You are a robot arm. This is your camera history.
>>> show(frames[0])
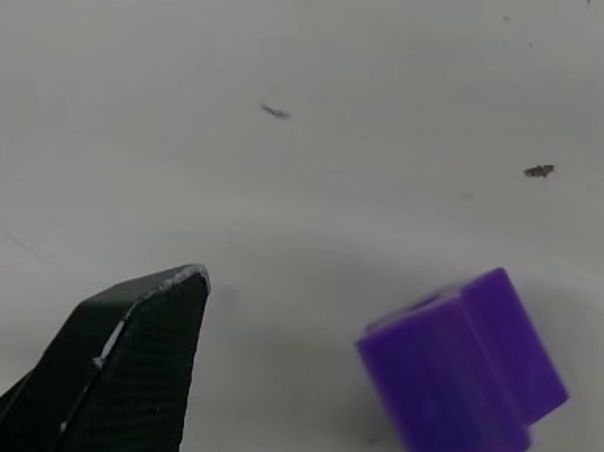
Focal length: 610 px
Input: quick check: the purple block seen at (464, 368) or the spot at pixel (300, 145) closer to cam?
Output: the purple block seen at (464, 368)
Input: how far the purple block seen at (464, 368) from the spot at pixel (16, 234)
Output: approximately 90 millimetres
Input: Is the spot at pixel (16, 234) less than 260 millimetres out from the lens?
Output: yes
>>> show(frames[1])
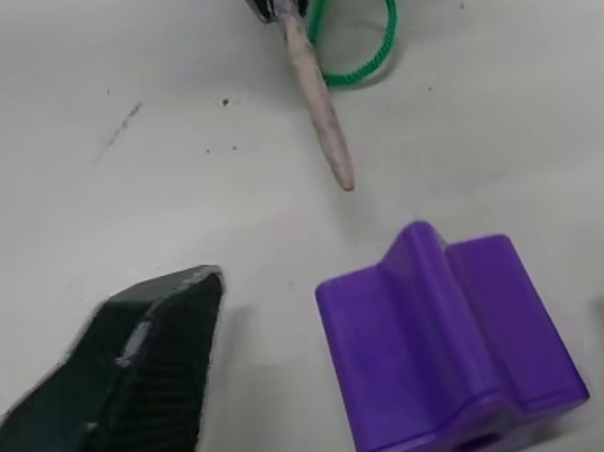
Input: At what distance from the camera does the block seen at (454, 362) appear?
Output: approximately 75 millimetres
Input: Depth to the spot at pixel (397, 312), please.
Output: approximately 88 millimetres
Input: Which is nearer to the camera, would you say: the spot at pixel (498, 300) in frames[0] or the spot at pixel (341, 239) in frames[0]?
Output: the spot at pixel (498, 300) in frames[0]
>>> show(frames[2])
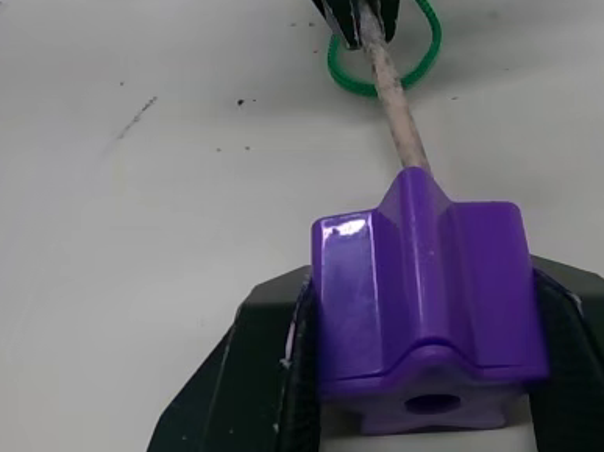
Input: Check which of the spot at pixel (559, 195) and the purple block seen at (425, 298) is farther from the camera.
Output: the spot at pixel (559, 195)
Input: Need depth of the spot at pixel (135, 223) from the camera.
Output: approximately 120 millimetres
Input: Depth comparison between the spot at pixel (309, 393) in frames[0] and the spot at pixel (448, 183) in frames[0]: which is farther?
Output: the spot at pixel (448, 183) in frames[0]
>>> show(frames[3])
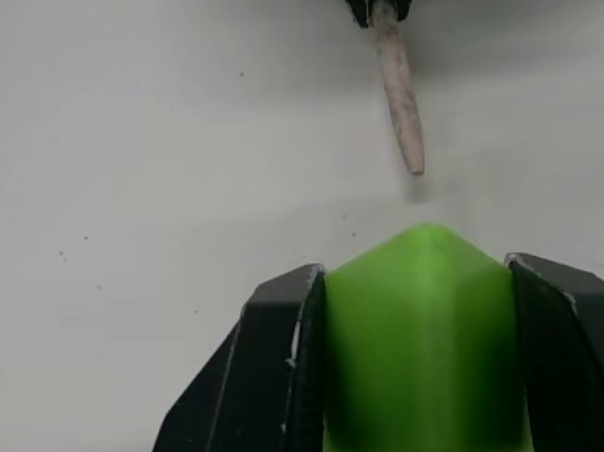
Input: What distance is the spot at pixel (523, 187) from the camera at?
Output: approximately 104 millimetres
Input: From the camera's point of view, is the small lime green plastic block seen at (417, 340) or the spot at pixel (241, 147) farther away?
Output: the spot at pixel (241, 147)
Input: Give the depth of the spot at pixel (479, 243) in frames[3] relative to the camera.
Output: approximately 101 millimetres
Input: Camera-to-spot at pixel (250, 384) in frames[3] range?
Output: approximately 68 millimetres
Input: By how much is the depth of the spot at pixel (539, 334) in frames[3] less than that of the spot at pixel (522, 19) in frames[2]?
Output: 62 millimetres
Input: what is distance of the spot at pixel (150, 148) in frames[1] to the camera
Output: approximately 140 millimetres
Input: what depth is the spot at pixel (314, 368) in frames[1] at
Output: approximately 105 millimetres
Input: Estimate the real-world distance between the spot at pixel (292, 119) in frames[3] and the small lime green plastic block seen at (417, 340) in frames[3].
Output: approximately 53 millimetres
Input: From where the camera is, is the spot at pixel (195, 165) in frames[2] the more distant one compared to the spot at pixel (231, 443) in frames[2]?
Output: yes
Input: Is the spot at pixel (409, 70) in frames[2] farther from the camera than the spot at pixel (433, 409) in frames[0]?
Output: yes
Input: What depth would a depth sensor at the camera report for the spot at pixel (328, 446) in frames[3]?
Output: approximately 87 millimetres
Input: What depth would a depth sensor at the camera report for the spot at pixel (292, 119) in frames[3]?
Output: approximately 114 millimetres
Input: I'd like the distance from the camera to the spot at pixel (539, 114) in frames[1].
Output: approximately 131 millimetres
